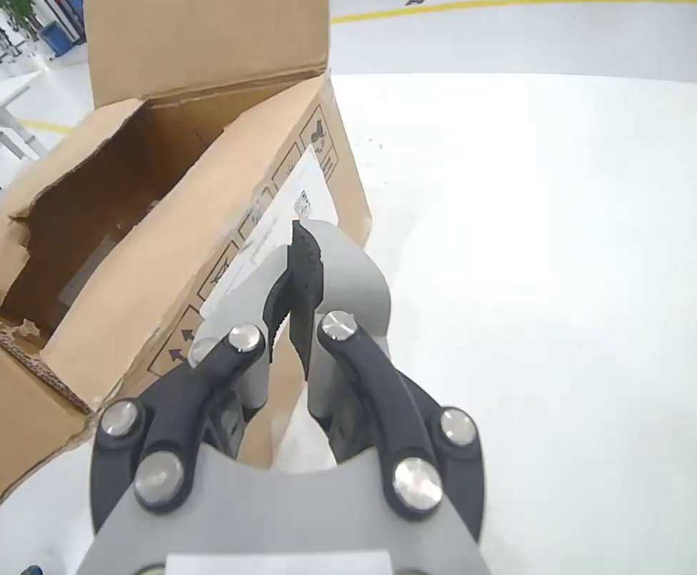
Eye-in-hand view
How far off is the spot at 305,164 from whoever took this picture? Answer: 21 centimetres
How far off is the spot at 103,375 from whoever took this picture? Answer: 13 centimetres
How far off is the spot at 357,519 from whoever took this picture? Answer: 6 centimetres
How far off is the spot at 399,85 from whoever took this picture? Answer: 46 centimetres
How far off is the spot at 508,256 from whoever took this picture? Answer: 29 centimetres
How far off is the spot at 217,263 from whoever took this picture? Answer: 16 centimetres
